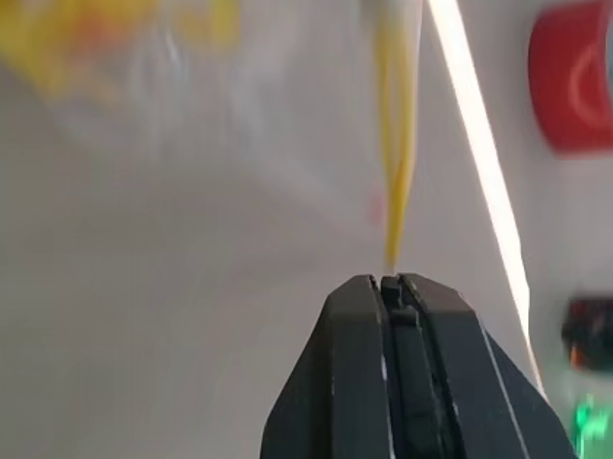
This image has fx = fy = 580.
(1) I want the one farther from the camera, the spot at 496,354 or the spot at 607,446.
(a) the spot at 496,354
(b) the spot at 607,446
Solution: b
(2) Between the spot at 537,335 and the spot at 524,386, which is further from where the shot was taken?
(a) the spot at 524,386
(b) the spot at 537,335
Solution: b
(3) What's the z-distance of the spot at 552,351 from the camera?
(a) 448 mm
(b) 867 mm
Solution: a
(4) How far does the spot at 548,24 lie from the point of view of this shot?
(a) 1890 mm
(b) 4016 mm
(c) 890 mm
(d) 419 mm
Solution: d
